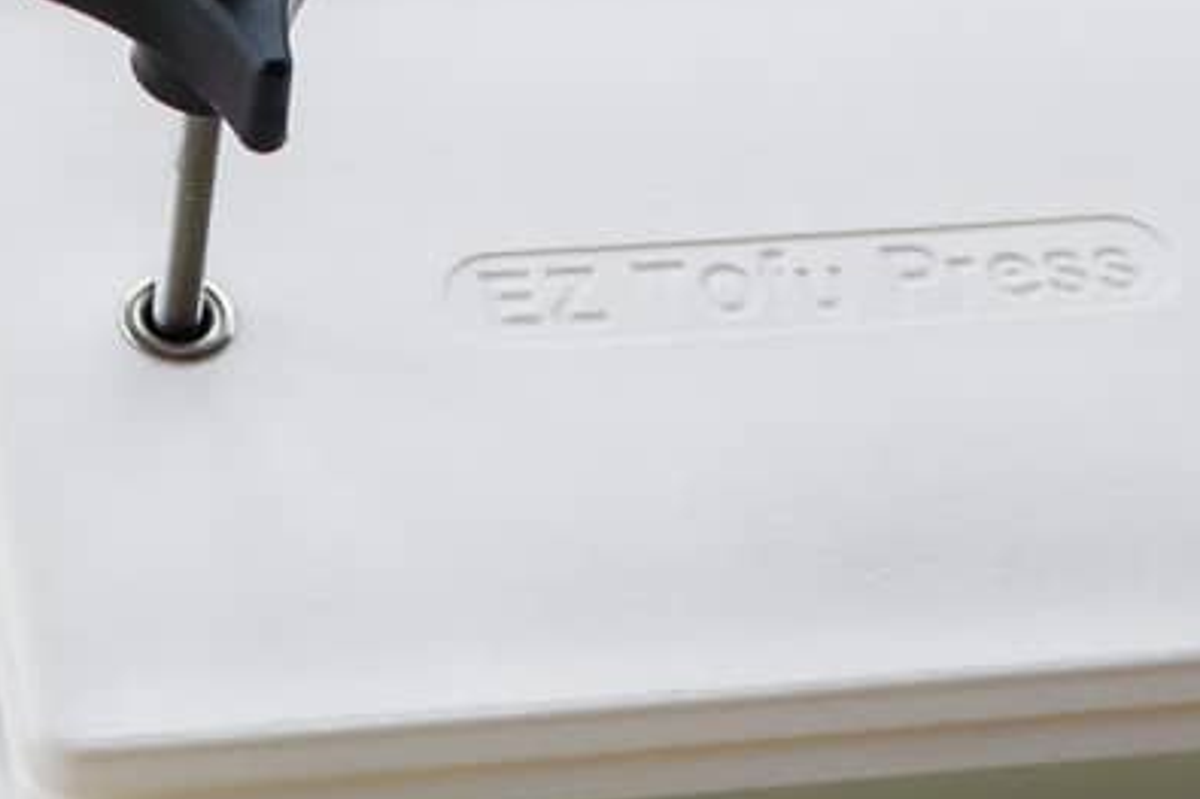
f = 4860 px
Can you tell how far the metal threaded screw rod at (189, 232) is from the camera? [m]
Depth: 0.571 metres.
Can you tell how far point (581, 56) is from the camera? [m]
Depth: 0.616 metres.
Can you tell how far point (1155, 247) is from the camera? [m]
Depth: 0.605 metres.
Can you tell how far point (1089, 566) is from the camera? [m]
Depth: 0.575 metres.
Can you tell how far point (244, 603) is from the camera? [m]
Depth: 0.561 metres.
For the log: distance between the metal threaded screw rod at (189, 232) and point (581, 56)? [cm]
About 7.4 centimetres apart.
